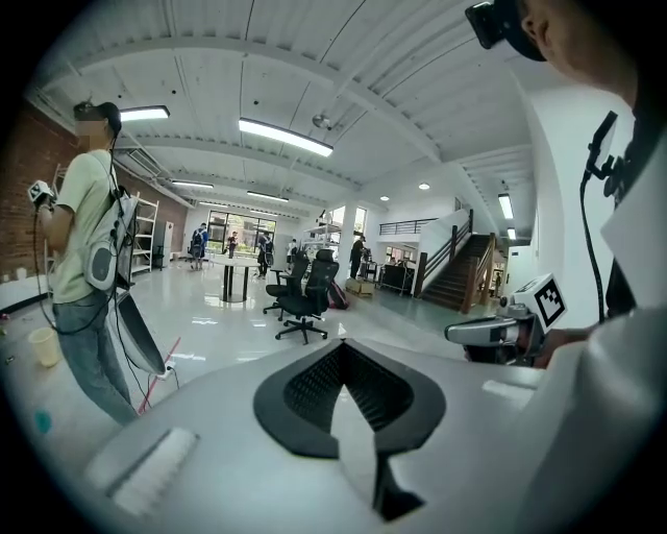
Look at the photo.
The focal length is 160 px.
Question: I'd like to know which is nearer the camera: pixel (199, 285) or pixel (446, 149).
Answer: Going with pixel (446, 149).

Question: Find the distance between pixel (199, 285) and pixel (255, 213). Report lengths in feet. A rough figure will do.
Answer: Just about 12 feet.

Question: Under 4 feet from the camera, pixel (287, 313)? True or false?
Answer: false

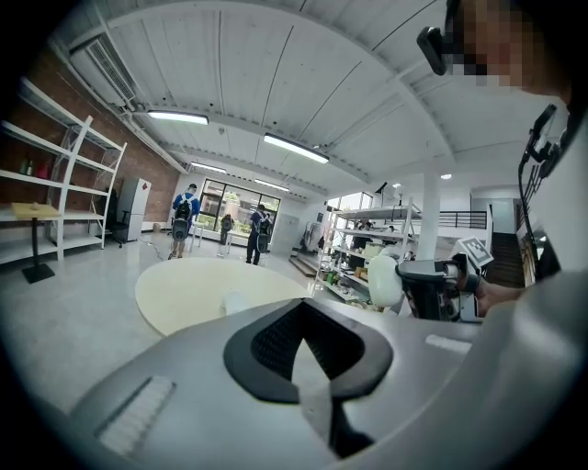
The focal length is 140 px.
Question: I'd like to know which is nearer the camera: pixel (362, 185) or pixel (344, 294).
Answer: Going with pixel (344, 294).

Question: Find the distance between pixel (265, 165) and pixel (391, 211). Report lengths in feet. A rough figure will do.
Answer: Just about 12 feet.

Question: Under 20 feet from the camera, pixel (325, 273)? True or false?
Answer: true

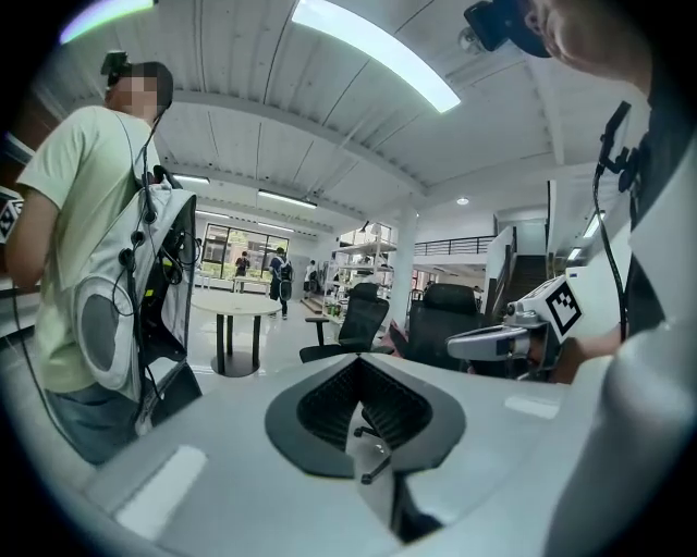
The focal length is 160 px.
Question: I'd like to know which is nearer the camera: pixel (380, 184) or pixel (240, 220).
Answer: Going with pixel (380, 184).

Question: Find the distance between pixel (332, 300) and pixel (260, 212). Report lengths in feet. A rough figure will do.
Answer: Just about 12 feet.

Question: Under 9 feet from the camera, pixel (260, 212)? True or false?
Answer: false

